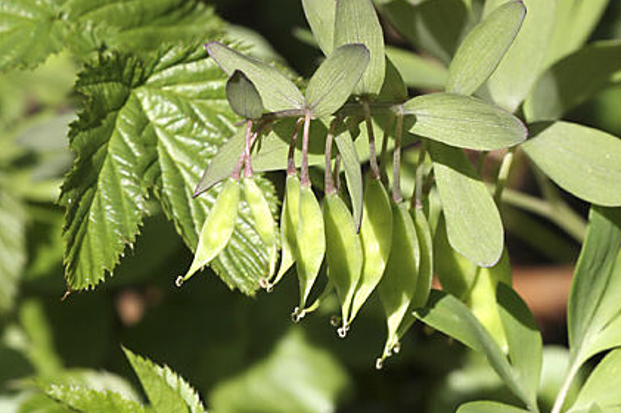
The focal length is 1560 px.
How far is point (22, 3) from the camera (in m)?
0.22
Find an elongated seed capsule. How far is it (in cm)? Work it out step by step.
Pixel: (399, 276)
Edges: (379, 365), (406, 207)
Size in pixels = √((406 − 379)² + (365 − 207)²) = 160 px
True size ≈ 1.9 cm
Depth = focal length × true size / size in pixels = 1560 × 1.9 / 160 = 18.5 cm
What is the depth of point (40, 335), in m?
0.26
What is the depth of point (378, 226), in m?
0.18
